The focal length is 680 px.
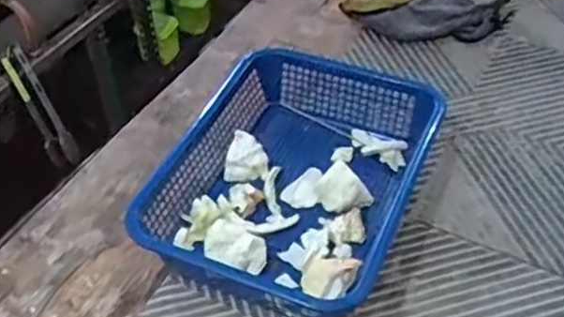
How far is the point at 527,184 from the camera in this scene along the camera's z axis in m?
0.82

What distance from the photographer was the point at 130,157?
2.832 feet

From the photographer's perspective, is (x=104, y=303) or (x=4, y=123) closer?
(x=104, y=303)

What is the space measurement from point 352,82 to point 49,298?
1.411 ft

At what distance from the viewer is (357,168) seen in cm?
84.2

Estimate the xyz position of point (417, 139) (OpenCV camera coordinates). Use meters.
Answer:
(0.165, -0.023, 0.832)

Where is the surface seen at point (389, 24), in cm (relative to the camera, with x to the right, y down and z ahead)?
(15.6, -19.4, 99.6)

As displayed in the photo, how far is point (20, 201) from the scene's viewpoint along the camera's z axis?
4.842 feet

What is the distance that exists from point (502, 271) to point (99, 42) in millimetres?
1140

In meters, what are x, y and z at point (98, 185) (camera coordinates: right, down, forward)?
(-0.224, 0.033, 0.830)

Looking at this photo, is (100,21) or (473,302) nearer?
(473,302)

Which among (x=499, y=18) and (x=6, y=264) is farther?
(x=499, y=18)

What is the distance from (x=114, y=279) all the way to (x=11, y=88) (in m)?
0.75

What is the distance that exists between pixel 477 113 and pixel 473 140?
48 millimetres

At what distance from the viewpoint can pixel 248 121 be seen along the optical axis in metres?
0.85

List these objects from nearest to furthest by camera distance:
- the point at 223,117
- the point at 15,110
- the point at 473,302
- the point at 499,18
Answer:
the point at 473,302 < the point at 223,117 < the point at 499,18 < the point at 15,110

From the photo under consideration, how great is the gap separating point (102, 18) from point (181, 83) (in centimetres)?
68.6

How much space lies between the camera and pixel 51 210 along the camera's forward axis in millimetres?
804

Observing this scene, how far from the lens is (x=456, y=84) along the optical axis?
0.94 metres

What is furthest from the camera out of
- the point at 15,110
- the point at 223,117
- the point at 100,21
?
the point at 100,21

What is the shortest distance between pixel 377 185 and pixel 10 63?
0.85m

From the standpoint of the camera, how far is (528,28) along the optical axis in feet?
3.31

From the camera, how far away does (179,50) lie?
5.656 feet
